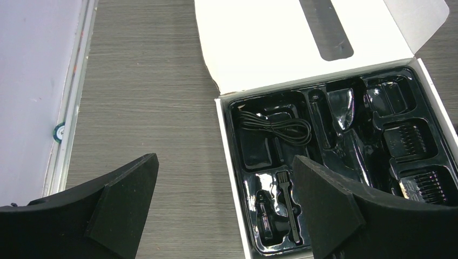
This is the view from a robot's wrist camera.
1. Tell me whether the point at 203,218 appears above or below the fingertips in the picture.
Below.
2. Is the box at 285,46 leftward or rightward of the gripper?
Right.
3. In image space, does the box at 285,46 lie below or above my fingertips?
Above.
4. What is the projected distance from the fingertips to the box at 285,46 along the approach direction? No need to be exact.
About 21 cm.
